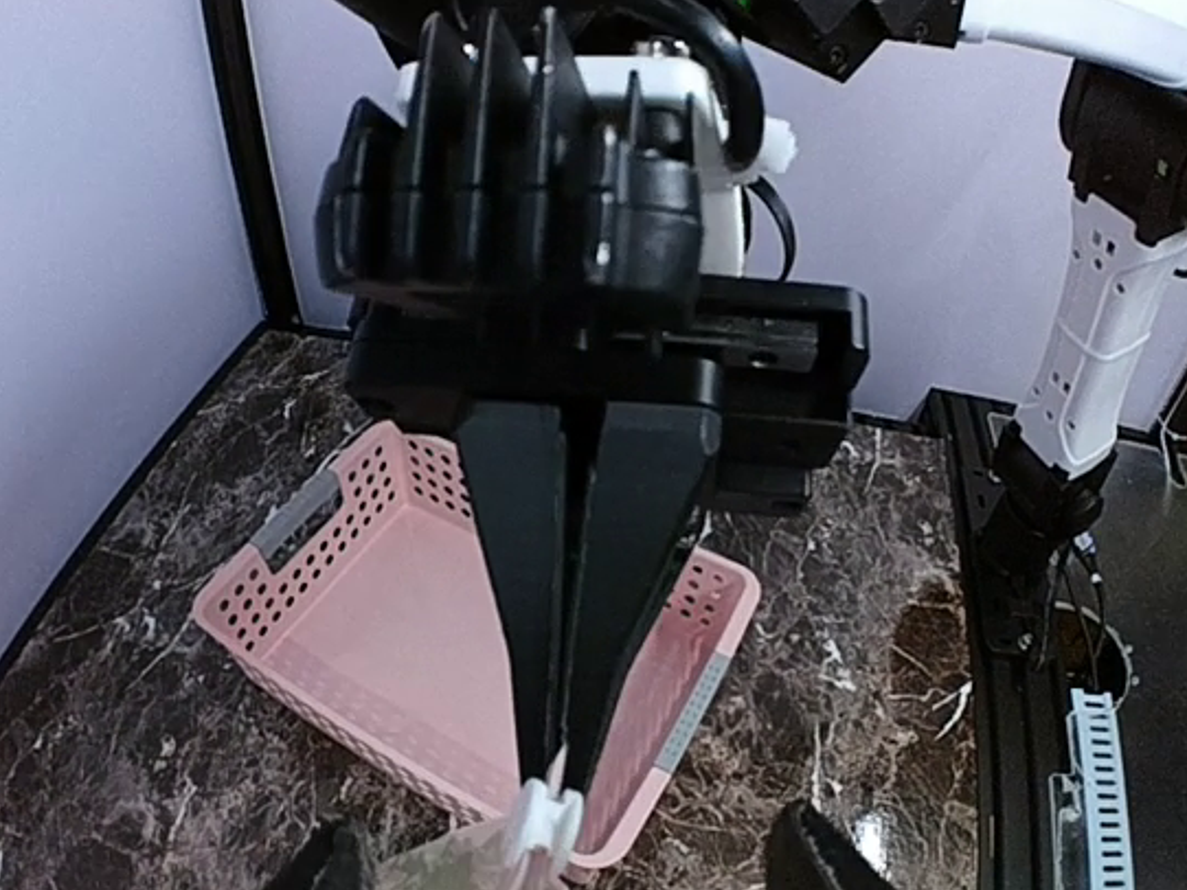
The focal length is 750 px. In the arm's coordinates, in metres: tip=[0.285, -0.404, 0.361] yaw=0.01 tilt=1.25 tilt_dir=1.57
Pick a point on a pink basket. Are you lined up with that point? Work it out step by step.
Pink basket: pixel (371, 630)
Spot straight below the gripper: (572, 884)
Gap right in the image ≈ -0.132 m
Gap up in the image ≈ 0.256 m
Image right, in the arm's axes = (cos(yaw), sin(yaw)) = (cos(0.01), sin(0.01)) = (1.000, 0.010)
Image up, in the arm's axes = (-sin(yaw), cos(yaw)) = (-0.010, 1.000)
Move = gap right × image right + gap up × image up = -0.132 × (1.000, 0.010) + 0.256 × (-0.010, 1.000) = (-0.135, 0.255) m
Target = tip + move = (0.285, -0.404) + (-0.135, 0.255) = (0.150, -0.149) m
Length of the move = √((-0.135)² + 0.255²) = 0.289 m
Lined up (within 0.02 m)? 0.289 ≥ 0.02, so no
